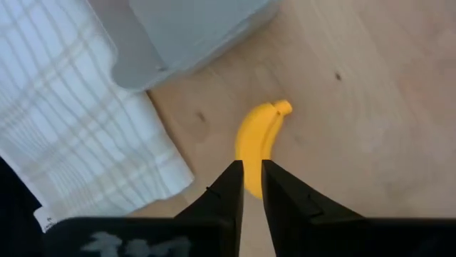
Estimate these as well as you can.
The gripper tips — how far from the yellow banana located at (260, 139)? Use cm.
8.0cm.
